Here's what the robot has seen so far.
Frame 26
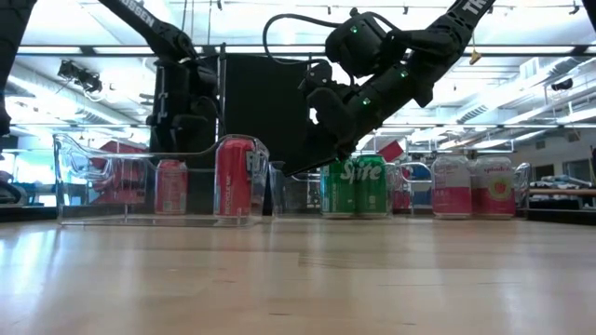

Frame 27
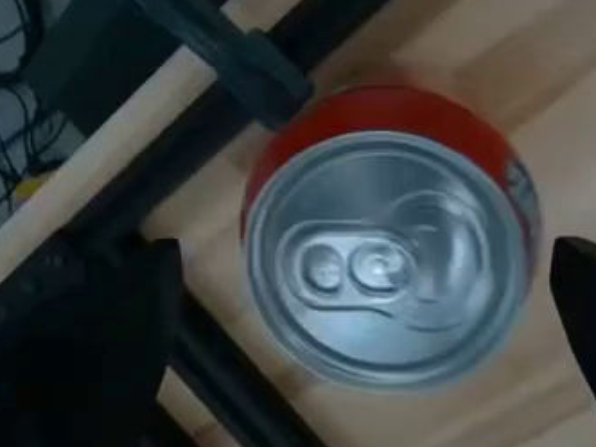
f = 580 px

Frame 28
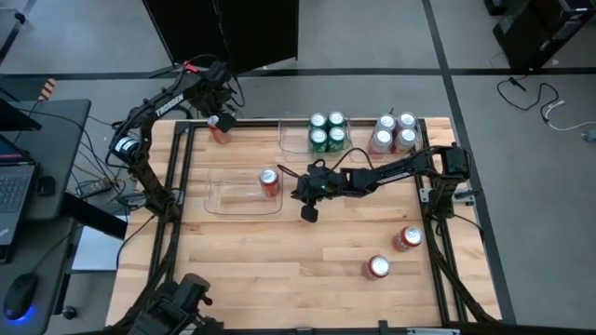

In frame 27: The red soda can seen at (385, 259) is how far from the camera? 11.1 centimeters
